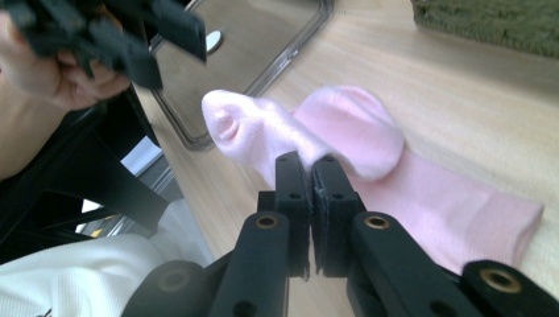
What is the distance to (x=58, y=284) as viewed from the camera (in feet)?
0.960

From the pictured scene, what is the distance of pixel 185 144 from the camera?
283 mm

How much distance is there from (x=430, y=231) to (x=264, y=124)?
0.100 m

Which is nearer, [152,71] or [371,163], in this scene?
[152,71]

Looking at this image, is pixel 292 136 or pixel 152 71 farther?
pixel 152 71

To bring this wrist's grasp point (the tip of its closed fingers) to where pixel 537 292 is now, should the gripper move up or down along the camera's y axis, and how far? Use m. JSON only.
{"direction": "down", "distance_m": 0.017}

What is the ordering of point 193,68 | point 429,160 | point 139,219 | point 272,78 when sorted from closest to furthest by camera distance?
point 429,160 < point 272,78 < point 193,68 < point 139,219

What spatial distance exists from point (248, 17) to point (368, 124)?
0.816ft

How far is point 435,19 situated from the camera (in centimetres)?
19.1

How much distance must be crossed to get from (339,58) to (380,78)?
0.046m

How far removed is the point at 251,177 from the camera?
226mm

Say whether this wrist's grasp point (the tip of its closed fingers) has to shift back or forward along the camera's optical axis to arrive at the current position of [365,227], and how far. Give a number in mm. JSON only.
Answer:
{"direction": "back", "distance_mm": 45}

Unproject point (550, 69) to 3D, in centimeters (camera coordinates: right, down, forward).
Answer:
(14.3, -4.6, 15.0)

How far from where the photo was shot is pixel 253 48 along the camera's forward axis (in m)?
0.311

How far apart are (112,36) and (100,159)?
350mm

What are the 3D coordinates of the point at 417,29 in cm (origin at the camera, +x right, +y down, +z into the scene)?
(10.1, -9.3, 20.8)

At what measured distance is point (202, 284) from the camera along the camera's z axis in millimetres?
55

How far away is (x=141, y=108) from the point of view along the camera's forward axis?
0.392 metres

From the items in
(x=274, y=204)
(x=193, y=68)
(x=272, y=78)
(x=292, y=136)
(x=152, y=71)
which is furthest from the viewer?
(x=193, y=68)

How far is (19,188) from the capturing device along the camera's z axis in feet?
1.206

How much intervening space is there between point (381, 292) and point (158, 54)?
486 mm

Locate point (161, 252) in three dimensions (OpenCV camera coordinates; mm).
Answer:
(-140, 114, 339)

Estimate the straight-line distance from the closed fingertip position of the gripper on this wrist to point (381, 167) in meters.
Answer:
0.070

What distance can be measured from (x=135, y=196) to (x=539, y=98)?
0.525 metres

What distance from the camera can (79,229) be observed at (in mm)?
1374

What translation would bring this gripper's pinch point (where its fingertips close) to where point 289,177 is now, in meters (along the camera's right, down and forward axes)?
(-0.006, 0.000, -0.022)

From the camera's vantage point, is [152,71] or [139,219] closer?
[152,71]
